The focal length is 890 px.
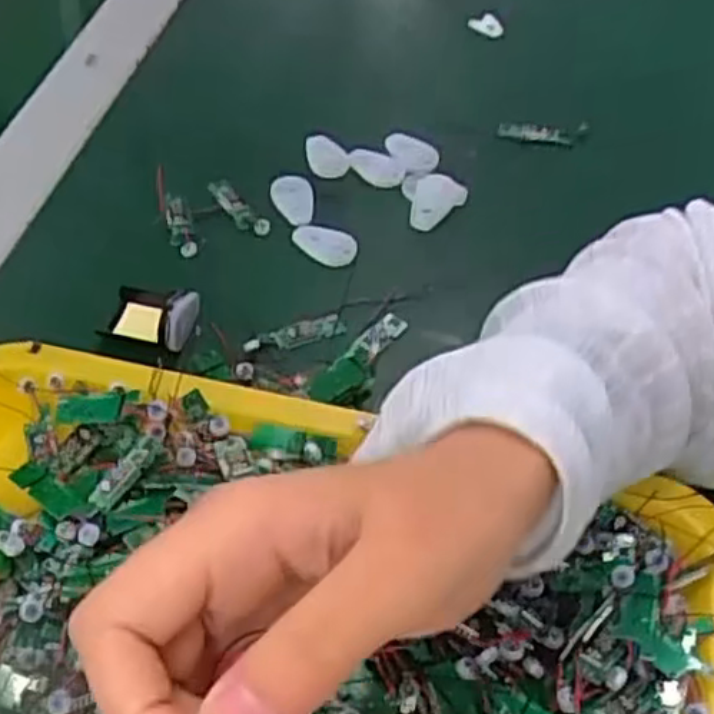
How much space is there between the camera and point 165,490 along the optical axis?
1.094ft

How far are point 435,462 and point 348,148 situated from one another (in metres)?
0.34

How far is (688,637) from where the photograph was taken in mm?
309

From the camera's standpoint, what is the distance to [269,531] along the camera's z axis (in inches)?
7.07

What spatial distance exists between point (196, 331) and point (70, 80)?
0.24 meters

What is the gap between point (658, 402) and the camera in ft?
1.02

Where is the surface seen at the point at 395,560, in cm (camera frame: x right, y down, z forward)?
(0.7, 4.1, 17.2)

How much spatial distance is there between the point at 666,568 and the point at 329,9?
492 millimetres

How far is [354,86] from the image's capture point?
2.357 feet

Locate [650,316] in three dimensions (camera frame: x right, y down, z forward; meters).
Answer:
(0.099, -0.011, 0.313)

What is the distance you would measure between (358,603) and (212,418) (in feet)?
0.68

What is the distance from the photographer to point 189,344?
0.42 m

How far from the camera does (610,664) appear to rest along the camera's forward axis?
293 millimetres

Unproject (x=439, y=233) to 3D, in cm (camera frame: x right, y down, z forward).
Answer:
(4.4, -6.3, 50.0)

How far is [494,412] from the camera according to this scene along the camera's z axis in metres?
0.24

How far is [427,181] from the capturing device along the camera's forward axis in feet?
1.71
